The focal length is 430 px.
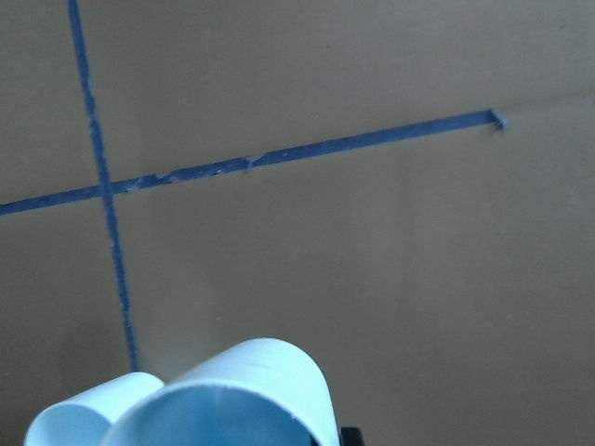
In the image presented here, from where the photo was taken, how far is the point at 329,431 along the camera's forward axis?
5.77 inches

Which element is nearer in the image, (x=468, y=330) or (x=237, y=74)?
(x=468, y=330)

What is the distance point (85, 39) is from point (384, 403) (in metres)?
0.38

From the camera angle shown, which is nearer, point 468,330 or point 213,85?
point 468,330

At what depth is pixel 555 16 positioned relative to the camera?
0.965 ft

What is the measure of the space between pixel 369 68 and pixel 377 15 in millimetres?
38

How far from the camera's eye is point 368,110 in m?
0.32

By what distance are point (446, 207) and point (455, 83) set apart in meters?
0.09

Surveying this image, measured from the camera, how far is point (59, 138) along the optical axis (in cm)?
36.2

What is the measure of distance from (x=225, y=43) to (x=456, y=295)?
25.9 cm

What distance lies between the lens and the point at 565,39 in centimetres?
29.4

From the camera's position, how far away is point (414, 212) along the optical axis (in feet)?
1.03

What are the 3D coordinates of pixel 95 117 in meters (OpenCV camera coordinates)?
(-0.168, -0.086, 0.356)

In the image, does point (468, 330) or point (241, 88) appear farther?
point (241, 88)

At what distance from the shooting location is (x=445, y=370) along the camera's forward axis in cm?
31.7

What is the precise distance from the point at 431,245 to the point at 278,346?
0.17 meters

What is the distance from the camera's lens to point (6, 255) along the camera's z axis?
1.232ft

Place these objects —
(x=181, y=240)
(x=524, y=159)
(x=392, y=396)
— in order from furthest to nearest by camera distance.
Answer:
1. (x=181, y=240)
2. (x=392, y=396)
3. (x=524, y=159)

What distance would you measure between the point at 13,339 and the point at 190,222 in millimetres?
197

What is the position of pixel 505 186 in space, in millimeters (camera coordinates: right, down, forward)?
(146, -25, 304)

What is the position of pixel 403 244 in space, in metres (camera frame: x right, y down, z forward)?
(0.077, 0.017, 0.318)

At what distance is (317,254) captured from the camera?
329 millimetres

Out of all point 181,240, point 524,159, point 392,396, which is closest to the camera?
point 524,159
